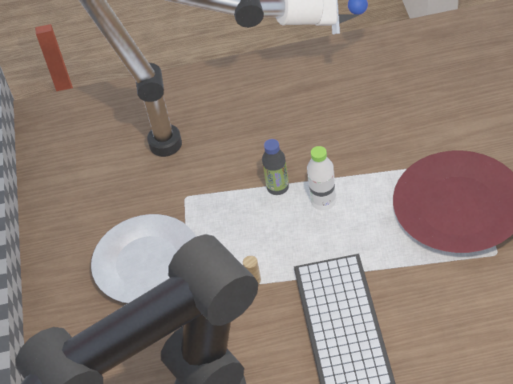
camera depth of the bottle near <321, 180>:
2.1 m
the plate near <456, 201> depth value:
2.1 m
depth at the ball near <357, 6>:
2.1 m
the surface at <414, 199> z distance from camera:
2.2 m
viewer distance to the surface at <247, 258>:
2.0 m
the surface at <67, 308> depth from viewpoint:
2.1 m
distance camera to the surface at <178, 222>:
2.2 m
the surface at <162, 222> camera distance:
2.2 m
